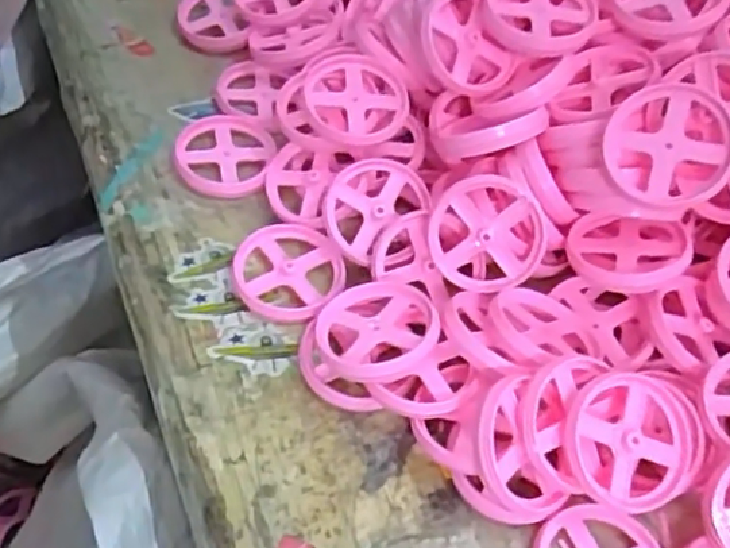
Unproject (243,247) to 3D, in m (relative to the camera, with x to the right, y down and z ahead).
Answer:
(-0.072, -0.016, 0.463)

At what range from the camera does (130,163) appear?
496mm

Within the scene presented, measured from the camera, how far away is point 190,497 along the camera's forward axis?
0.37 m

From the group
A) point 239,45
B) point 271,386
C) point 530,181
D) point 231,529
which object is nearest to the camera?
point 231,529

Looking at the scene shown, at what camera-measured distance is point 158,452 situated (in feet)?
1.41

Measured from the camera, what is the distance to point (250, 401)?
409 millimetres

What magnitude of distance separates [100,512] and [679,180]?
34.9 centimetres

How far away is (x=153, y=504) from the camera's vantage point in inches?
15.96

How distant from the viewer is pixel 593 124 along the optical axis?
42.8 centimetres

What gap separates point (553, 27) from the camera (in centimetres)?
46.2

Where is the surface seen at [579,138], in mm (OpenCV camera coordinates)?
(120, -76, 433)

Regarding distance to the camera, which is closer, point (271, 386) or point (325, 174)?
point (271, 386)

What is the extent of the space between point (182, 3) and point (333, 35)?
130 mm

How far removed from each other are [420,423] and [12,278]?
0.36 m

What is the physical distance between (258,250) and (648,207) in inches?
8.74

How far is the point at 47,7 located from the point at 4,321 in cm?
24.6

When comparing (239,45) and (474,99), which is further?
(239,45)

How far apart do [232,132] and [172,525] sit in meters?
0.26

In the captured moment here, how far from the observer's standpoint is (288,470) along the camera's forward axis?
387 millimetres

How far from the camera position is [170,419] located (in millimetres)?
397

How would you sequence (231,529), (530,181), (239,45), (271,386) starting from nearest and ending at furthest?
(231,529) → (271,386) → (530,181) → (239,45)

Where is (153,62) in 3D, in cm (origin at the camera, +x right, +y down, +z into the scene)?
(-15.6, -15.5, 57.1)
